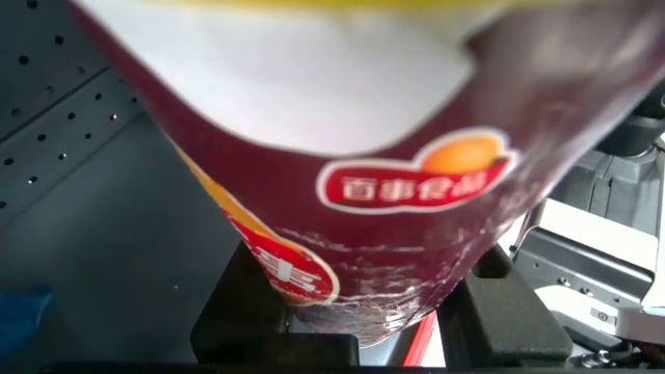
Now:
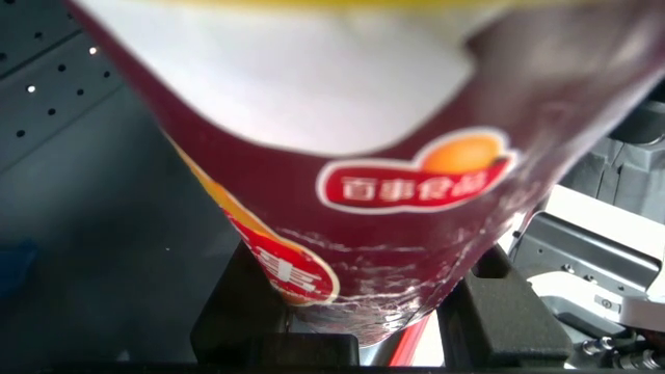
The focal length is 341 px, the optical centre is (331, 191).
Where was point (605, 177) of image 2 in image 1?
[596, 190]
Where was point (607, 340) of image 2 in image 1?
[604, 353]
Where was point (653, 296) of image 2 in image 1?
[648, 307]
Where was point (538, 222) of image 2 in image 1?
[533, 237]
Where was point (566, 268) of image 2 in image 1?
[562, 282]
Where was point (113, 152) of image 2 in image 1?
[121, 192]
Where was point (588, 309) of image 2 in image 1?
[585, 322]
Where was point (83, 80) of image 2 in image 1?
[90, 125]
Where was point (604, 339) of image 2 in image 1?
[601, 352]
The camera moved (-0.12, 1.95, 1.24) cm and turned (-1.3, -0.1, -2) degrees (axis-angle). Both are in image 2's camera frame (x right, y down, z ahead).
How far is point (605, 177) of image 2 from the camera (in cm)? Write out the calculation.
Match in image 1: (596, 190)
Lens distortion: small
Without the rotation = (596, 190) rotated by (1.3, 0.1, 2) degrees = (597, 192)
Shift in y = 192 - 177 = 15 px
Pixels from centre = 192 - 191 = 1 px
Depth = (focal length × move down - pixels from centre × move ahead) / shift = (341 × 1.95 - 1 × 1.24) / 15 = (664.95 - 1.24) / 15 = 663.71 / 15 = 44.2 cm
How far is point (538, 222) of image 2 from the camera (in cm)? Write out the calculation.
Match in image 1: (533, 237)
Lens distortion: small
Without the rotation = (533, 237) rotated by (1.3, 0.1, 2) degrees = (532, 236)
Shift in y = 236 - 222 = 14 px
Pixels from centre = 236 - 191 = 45 px
Depth = (focal length × move down - pixels from centre × move ahead) / shift = (341 × 1.95 - 45 × 1.24) / 14 = (664.95 - 55.8) / 14 = 609.15 / 14 = 43.5 cm
